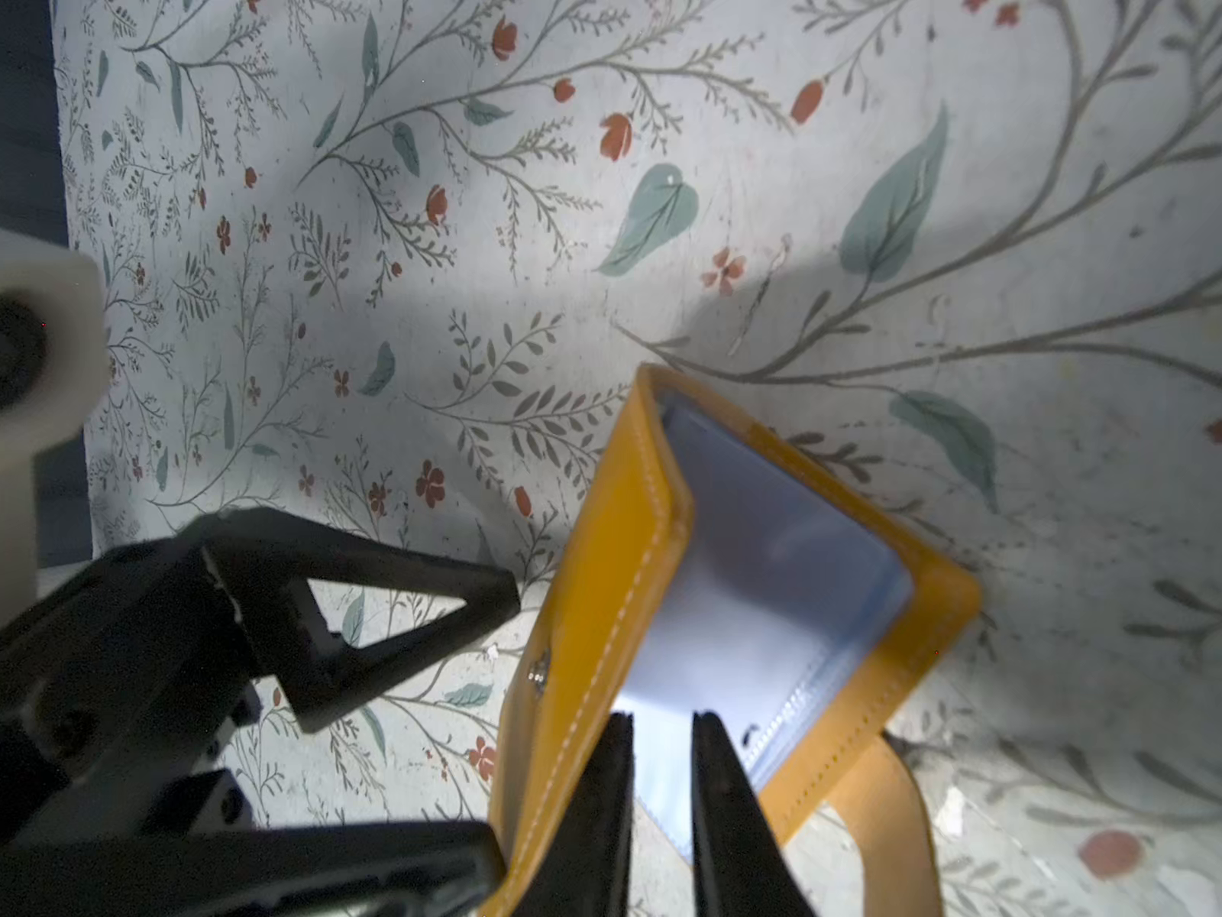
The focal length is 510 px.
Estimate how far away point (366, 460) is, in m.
0.213
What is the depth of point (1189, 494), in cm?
8.7
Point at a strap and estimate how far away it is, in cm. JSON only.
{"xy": [874, 797], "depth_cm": 11.1}
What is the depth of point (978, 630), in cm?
10.4
